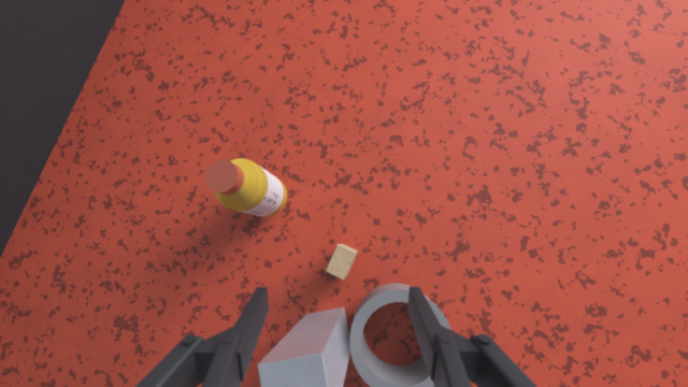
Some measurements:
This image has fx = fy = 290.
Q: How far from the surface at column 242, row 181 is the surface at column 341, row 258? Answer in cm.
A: 12.2
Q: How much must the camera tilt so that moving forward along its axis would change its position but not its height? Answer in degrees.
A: 79
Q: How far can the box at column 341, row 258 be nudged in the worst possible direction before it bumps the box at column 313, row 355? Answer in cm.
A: 3.6
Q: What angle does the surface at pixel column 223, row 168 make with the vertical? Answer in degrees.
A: 90
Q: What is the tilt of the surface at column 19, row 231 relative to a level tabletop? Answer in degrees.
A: 1
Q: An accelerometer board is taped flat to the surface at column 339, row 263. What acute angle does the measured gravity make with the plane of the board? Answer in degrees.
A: 90
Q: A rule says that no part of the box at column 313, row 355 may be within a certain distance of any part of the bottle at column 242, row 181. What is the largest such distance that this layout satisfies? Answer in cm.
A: 12.4
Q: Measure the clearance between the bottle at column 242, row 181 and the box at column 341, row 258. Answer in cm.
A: 8.7
